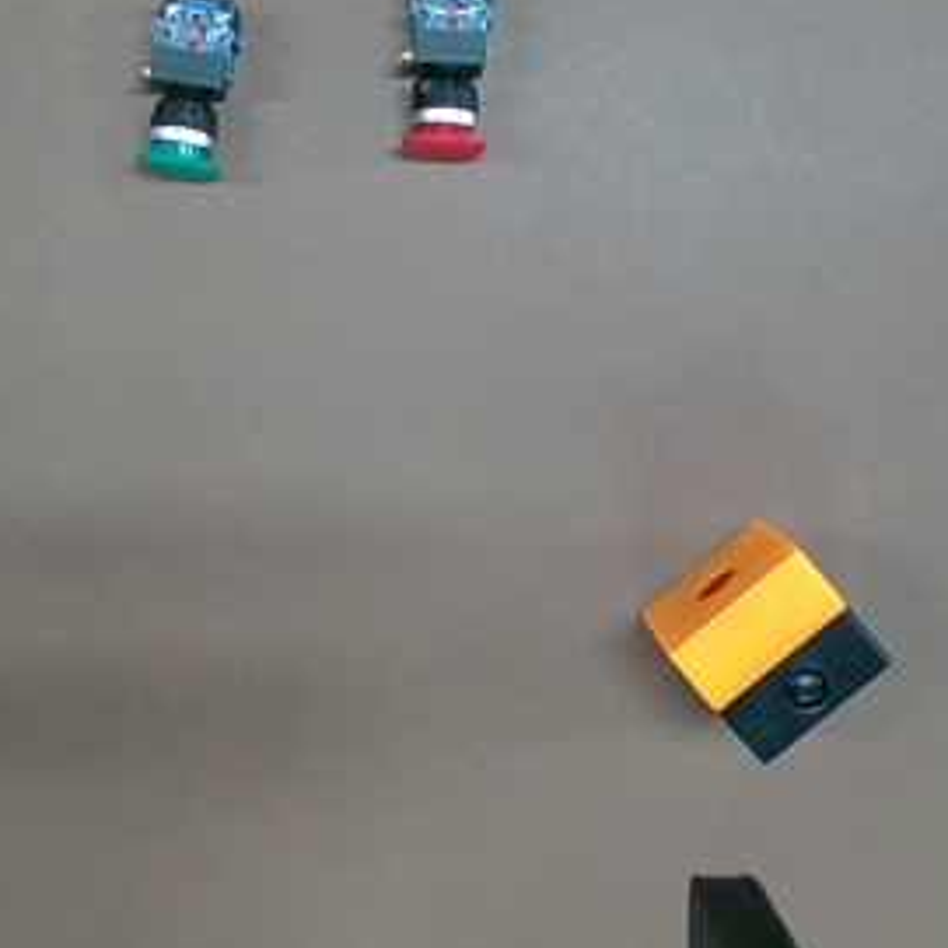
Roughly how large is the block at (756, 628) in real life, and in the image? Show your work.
Real size ≈ 9.0 cm
Endpoints: (702, 560), (827, 716)
Apparent size = √((827 − 702)² + (716 − 560)²) = 200 px
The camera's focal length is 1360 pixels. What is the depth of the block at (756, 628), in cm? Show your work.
Depth = focal length × real size ÷ apparent size = 1360 × 9.0 ÷ 200 = 61.2 cm
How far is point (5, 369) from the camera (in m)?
0.643
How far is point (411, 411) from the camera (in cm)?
63.9
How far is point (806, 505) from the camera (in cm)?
63.8
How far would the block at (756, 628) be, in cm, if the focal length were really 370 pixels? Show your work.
Depth = focal length × real size ÷ apparent size = 370 × 9.0 ÷ 200 = 16.6 cm
